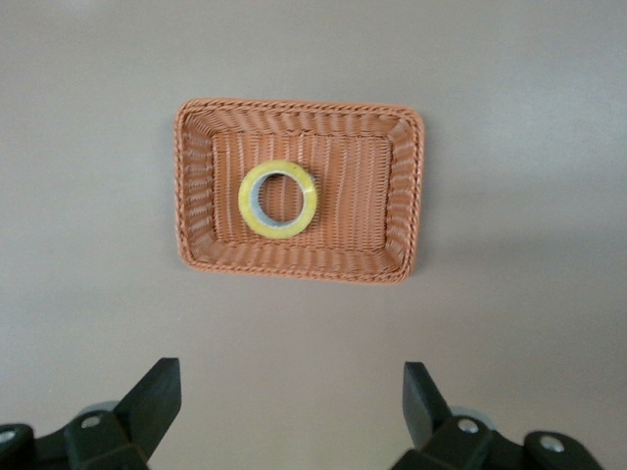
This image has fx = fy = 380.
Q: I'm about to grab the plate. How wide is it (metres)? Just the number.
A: Not in this picture.
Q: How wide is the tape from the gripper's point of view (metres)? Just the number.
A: 0.115
